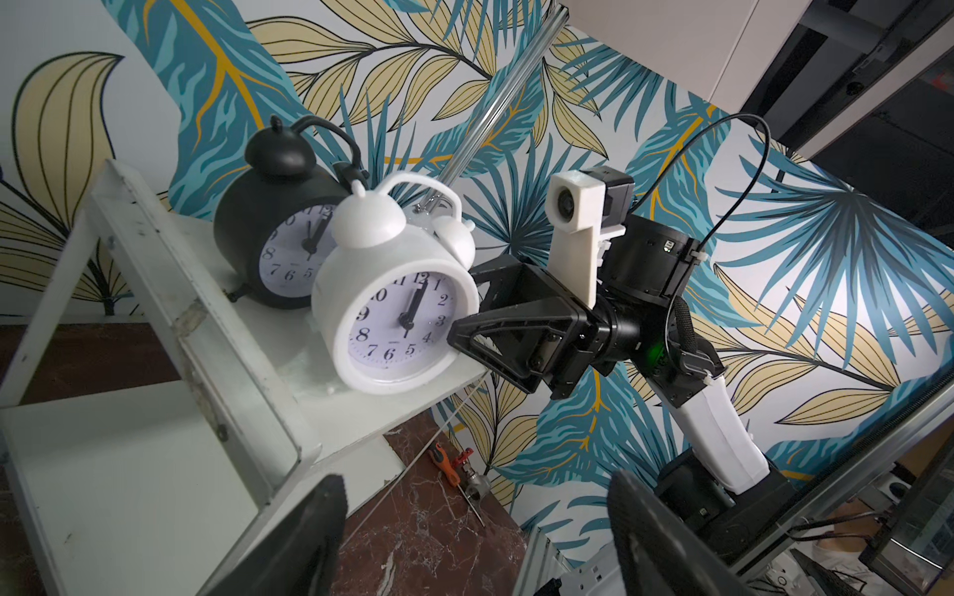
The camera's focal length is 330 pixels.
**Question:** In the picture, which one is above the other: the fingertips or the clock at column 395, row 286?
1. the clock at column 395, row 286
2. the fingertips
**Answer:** 1

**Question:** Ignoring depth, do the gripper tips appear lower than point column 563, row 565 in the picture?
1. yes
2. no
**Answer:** 2

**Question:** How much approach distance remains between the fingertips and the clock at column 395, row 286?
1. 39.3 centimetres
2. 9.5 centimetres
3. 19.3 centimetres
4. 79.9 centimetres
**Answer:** 2

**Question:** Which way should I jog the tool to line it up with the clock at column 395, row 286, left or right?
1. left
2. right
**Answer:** 1

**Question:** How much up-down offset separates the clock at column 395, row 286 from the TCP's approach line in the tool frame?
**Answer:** 1.4 centimetres up.

